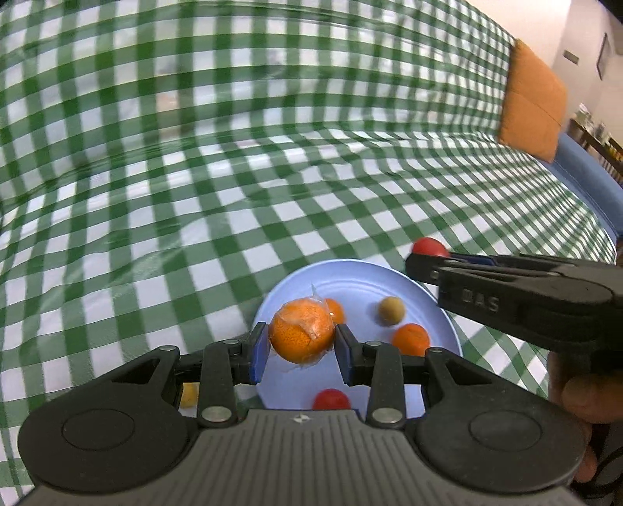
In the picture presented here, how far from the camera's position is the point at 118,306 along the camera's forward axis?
0.785ft

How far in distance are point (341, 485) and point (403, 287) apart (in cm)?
27.0

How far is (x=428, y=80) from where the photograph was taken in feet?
1.793

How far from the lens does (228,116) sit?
0.426 m

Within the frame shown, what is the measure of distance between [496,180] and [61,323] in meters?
0.843

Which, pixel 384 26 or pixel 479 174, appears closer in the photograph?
pixel 384 26

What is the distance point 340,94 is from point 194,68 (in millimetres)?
280

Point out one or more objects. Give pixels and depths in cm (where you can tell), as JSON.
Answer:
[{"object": "orange cushion", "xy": [532, 101]}, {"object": "small orange fruit", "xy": [336, 310]}, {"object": "red fruit", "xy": [332, 399], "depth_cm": 20.6}, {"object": "blue plate", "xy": [351, 276], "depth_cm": 29.5}, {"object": "yellowish-green fruit", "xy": [391, 310], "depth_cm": 26.7}, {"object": "yellow fruit", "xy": [190, 394], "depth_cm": 19.6}]

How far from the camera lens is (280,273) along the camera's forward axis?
0.299 metres

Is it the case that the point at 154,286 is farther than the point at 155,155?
No

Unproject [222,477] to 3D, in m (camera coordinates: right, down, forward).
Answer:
(-0.015, 0.040, 0.040)

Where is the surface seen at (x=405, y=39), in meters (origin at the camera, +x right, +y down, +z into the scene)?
(0.219, -0.473, 0.462)

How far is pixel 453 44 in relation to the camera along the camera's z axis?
516 millimetres

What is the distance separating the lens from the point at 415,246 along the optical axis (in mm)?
203

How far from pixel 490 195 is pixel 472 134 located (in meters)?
0.310

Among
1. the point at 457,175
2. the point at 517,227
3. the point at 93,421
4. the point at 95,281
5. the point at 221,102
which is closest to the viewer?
the point at 93,421

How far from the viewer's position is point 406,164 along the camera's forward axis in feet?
1.670

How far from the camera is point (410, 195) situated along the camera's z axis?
43.2cm
